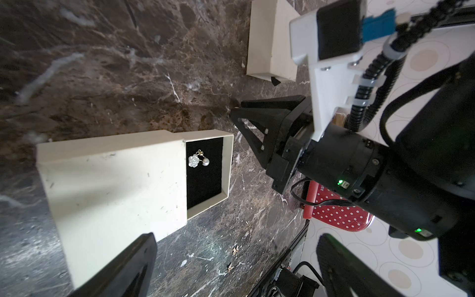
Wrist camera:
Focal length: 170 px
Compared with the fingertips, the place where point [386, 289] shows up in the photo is lower.
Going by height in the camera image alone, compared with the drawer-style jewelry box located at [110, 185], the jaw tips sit lower.
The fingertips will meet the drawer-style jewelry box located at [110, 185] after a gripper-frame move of 3.0 inches left, 1.0 inches up and 0.7 inches forward.
